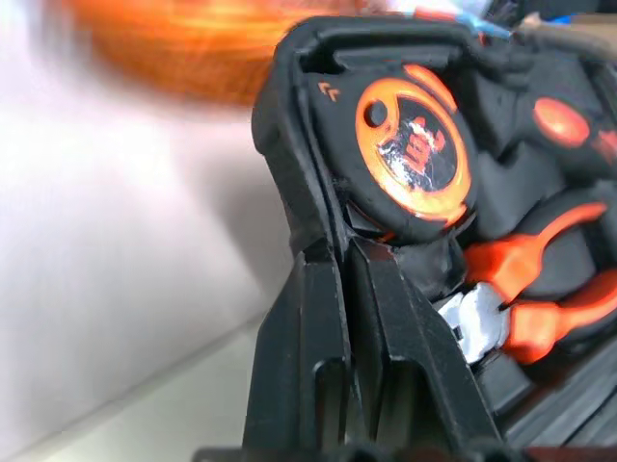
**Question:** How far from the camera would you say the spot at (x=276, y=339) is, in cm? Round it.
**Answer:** 7 cm

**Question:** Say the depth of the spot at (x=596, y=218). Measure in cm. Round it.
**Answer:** 15 cm

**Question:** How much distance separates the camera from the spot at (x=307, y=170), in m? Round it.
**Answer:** 0.10 m

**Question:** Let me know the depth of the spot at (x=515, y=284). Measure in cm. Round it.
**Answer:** 12 cm

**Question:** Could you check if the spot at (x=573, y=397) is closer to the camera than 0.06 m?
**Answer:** No

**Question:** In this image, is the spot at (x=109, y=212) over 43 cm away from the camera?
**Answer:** No

